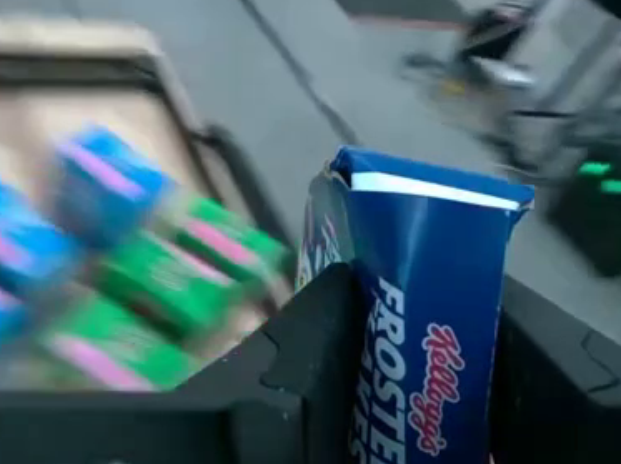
### Would someone who claims the green box near (154, 276) lies right of the image centre be mistaken?
yes

### Hit the green box near (154, 276) sideways toward the farthest side edge of the frame. Which way is that, left or right?
right

### If I add a logo on one half, which half keeps it off the small blue cardboard cereal box near (112, 185), right or left?
right

